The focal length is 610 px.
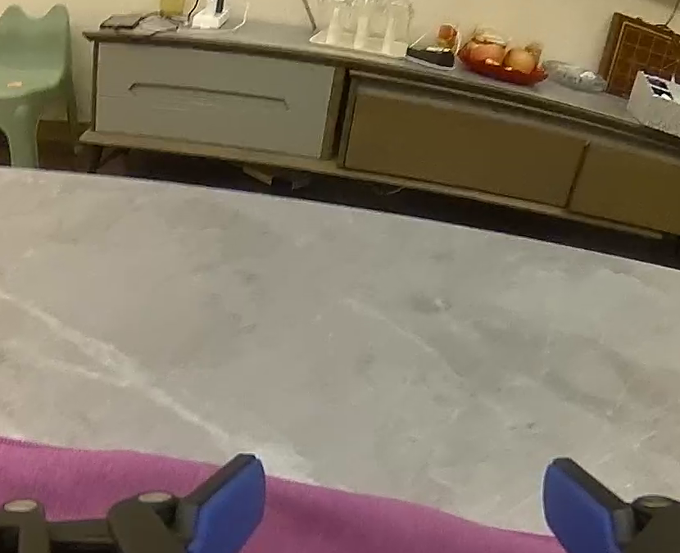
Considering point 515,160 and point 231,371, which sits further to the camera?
point 515,160

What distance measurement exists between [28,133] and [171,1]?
562 millimetres

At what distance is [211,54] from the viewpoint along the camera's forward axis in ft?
4.723

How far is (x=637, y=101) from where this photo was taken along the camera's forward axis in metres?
1.466

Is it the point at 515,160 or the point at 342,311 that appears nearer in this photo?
the point at 342,311

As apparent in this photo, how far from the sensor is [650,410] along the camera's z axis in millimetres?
404

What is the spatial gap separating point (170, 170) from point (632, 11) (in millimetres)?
1487

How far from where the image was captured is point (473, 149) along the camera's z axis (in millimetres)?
1491

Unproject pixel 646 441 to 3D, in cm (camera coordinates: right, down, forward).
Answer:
(21.3, 11.3, 37.4)

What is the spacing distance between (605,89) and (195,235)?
157.2cm

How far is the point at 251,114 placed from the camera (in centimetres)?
150.9

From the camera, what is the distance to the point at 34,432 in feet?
1.020

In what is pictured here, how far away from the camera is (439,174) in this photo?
1530 mm

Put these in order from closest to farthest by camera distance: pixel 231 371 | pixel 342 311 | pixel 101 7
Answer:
pixel 231 371, pixel 342 311, pixel 101 7

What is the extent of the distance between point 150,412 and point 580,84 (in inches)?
64.71

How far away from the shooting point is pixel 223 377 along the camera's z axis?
0.376 metres

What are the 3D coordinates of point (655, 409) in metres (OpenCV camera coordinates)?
(0.237, 0.098, 0.407)
